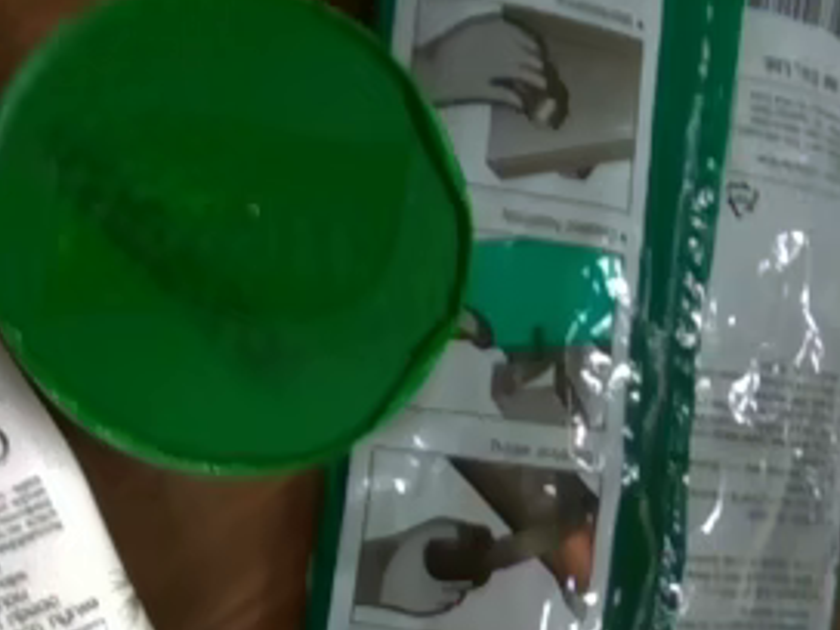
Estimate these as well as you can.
Edge to edge, the green-lidded jar spans 2.6 inches.
The packet near [572, 603] sits 8.7 inches from the camera.
The depth of the green-lidded jar is 5.3 inches.
Measured point to point, the green-lidded jar near [223, 226] and the packet near [572, 603] are 4.8 inches apart.
